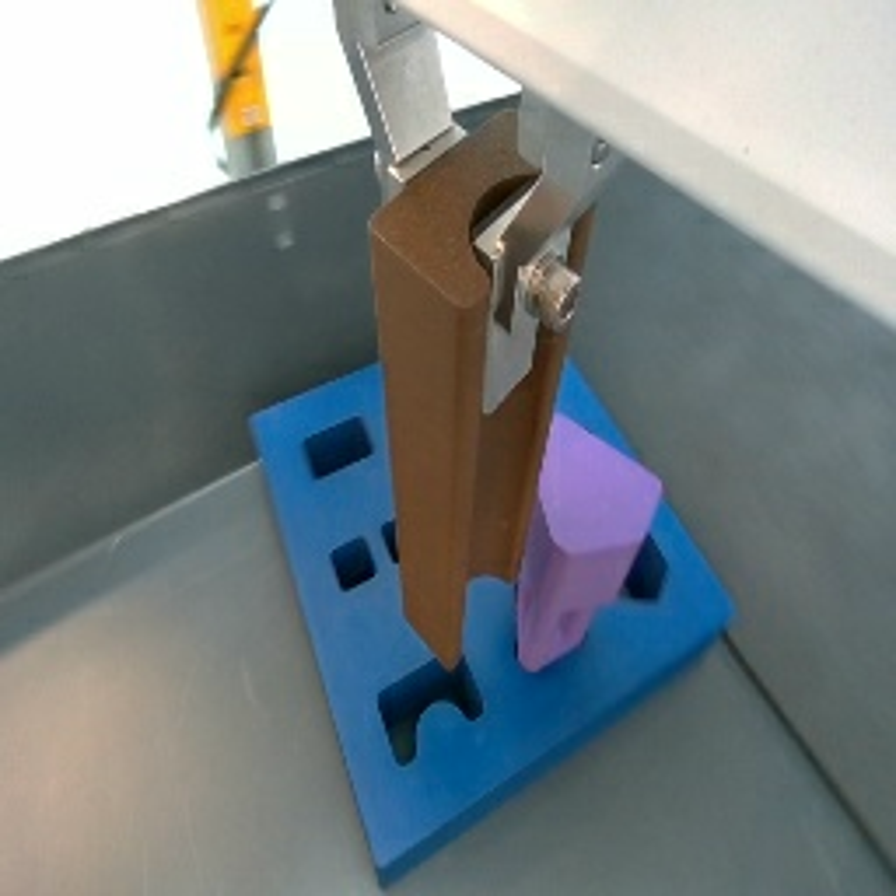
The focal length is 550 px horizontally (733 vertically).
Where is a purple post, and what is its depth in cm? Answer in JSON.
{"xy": [596, 505], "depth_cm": 22.8}
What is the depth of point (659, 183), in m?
0.415
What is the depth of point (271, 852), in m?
0.294
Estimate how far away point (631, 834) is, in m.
0.306
